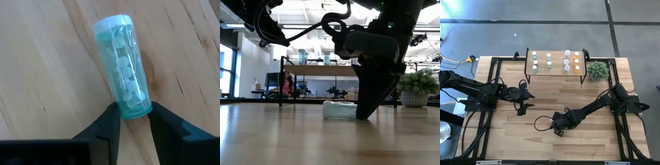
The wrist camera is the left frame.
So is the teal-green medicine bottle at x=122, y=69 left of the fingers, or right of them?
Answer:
It's left for the teal-green medicine bottle at x=122, y=69.
